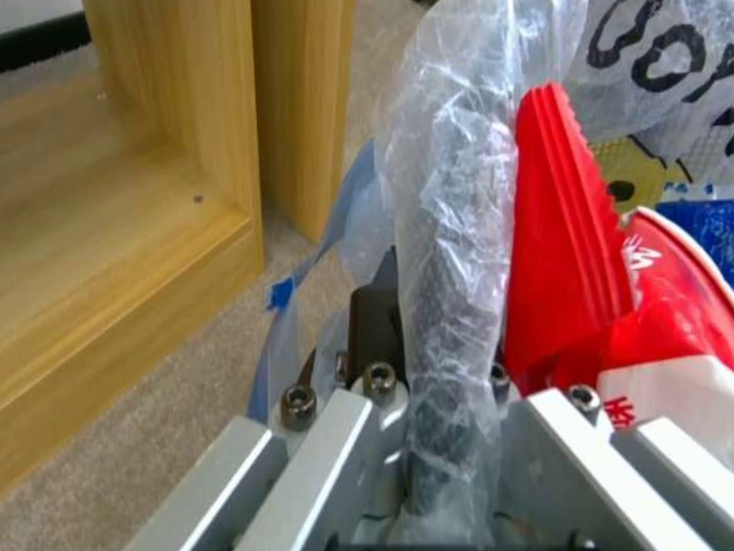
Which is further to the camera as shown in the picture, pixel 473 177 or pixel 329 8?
pixel 329 8

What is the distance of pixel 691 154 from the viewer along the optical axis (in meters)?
0.176

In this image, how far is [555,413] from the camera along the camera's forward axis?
0.277 ft

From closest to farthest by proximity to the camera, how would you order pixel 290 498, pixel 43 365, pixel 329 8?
pixel 290 498 < pixel 43 365 < pixel 329 8

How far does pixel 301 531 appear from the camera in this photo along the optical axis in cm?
6.4

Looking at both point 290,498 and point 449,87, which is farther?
point 449,87

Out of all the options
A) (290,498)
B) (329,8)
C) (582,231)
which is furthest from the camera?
(329,8)

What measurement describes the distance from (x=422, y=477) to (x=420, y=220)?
5.0 cm

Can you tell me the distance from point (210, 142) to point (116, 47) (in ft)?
0.704

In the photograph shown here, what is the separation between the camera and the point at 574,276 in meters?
0.102

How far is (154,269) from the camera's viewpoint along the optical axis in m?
0.493

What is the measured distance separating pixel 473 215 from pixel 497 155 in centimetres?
1.5

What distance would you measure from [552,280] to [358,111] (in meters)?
0.905

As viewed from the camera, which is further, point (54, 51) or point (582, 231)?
point (54, 51)

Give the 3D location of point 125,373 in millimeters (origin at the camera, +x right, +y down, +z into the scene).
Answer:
(-289, 88, 491)

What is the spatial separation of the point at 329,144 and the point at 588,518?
1.791ft

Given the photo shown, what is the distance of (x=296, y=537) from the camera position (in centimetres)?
6.4

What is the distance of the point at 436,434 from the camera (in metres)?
0.098

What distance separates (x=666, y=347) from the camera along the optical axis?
0.382 ft

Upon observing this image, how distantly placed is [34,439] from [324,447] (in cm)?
49.7

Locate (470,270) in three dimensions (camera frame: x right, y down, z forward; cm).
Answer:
(2.6, -0.1, 10.3)

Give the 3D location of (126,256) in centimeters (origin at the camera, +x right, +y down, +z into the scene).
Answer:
(-29.1, -1.7, 49.7)

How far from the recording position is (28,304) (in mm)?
444
